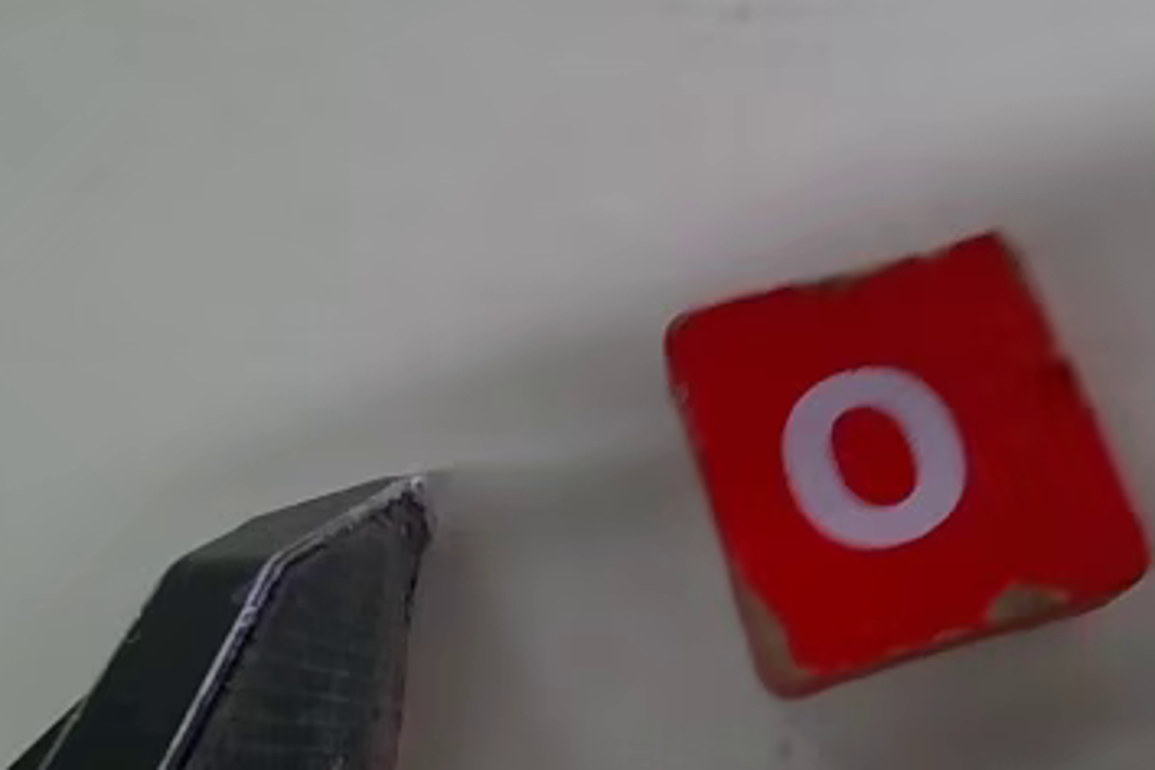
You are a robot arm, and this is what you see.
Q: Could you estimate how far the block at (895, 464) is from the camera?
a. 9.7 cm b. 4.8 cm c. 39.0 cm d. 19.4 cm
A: a
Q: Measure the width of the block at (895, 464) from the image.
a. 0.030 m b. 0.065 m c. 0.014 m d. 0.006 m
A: a
